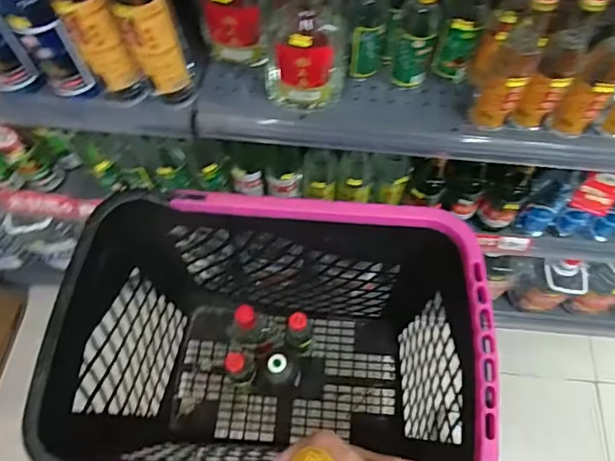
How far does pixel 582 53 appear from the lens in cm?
54.8

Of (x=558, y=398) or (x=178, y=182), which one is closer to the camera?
(x=178, y=182)

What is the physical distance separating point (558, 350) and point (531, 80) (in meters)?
0.99

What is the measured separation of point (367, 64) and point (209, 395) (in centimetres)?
71.4

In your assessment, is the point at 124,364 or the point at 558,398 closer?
the point at 124,364

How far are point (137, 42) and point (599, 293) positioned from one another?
3.566 ft

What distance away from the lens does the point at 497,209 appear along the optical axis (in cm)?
87.7

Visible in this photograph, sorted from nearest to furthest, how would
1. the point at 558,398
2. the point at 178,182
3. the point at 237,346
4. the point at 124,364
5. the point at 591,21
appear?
the point at 591,21 < the point at 124,364 < the point at 178,182 < the point at 237,346 < the point at 558,398

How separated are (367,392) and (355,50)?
2.249ft

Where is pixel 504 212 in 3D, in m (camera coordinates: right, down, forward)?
(0.350, -0.033, 0.872)

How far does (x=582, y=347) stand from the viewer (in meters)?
1.33

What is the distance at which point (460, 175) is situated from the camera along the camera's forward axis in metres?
0.84

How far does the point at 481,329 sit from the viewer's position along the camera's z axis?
25.43 inches

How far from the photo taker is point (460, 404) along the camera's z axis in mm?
694

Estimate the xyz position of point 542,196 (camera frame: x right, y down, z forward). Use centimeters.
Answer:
(40.4, -6.0, 84.1)

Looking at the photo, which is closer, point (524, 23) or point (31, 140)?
point (524, 23)

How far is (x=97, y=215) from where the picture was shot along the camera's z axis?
71.6 cm

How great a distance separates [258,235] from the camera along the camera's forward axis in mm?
816

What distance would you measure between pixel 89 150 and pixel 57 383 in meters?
0.37

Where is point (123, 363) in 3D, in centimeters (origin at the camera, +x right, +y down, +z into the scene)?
(-29.2, 20.8, 82.0)

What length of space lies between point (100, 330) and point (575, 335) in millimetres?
1185

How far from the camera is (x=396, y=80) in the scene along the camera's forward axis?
2.311ft

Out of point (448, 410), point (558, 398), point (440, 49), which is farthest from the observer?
point (558, 398)
